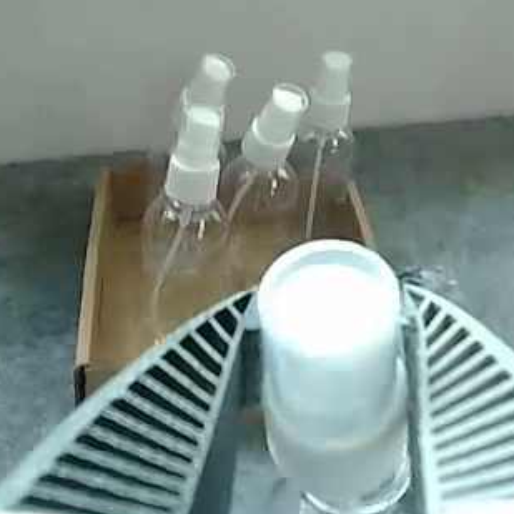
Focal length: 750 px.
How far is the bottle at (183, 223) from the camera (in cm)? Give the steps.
True span ~ 3.8 cm
Endpoints: (142, 224), (229, 222)
Span in pixels = sqrt((229 - 142)**2 + (224 - 222)**2) = 87 px
Depth = focal length * true span / span in pixels = 750 * 3.8 / 87 = 32.8 cm
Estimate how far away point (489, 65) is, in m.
0.624
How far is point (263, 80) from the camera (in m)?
0.541
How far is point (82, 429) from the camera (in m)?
0.095
